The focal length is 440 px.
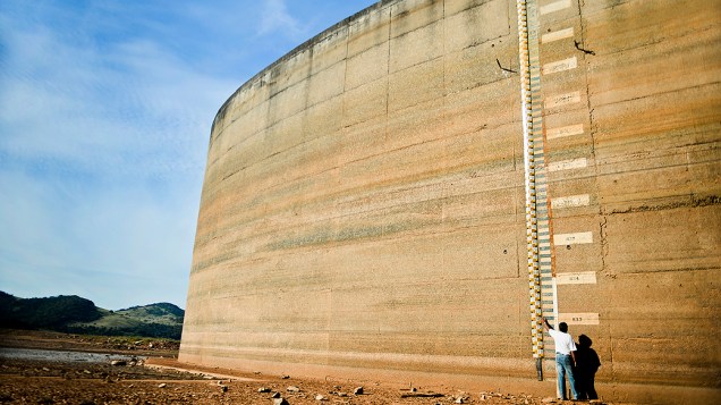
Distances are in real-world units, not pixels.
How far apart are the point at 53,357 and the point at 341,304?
1099cm

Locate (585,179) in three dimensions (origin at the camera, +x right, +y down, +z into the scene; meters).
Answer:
(3.59, -0.36, 7.07)

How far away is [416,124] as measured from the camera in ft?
30.3

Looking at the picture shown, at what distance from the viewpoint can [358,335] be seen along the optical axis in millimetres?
8711

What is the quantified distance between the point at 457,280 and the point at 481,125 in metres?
2.93

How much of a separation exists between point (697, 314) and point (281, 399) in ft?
18.2

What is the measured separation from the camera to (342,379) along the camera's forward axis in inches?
340

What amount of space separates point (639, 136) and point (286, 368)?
8.15 meters

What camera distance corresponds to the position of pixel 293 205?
11.1 meters

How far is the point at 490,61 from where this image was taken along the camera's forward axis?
8.55 meters

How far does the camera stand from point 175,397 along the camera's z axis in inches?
233

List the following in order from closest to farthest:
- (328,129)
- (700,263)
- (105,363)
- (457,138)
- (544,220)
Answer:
(700,263)
(544,220)
(457,138)
(328,129)
(105,363)

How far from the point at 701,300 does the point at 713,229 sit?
0.98 metres

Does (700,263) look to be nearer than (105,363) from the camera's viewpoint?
Yes

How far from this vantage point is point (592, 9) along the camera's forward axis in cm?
780

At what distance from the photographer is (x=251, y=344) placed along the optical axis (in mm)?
11031

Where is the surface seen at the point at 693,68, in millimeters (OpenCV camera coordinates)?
(5028, -2022, 6703)

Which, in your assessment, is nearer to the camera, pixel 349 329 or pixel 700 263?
pixel 700 263

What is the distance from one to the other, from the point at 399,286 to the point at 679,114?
17.4 ft

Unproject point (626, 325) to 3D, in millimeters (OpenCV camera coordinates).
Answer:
(3734, 1720, 6230)

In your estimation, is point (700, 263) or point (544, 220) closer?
point (700, 263)

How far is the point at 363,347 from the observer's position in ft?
28.1

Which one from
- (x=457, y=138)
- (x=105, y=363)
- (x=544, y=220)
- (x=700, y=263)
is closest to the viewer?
(x=700, y=263)
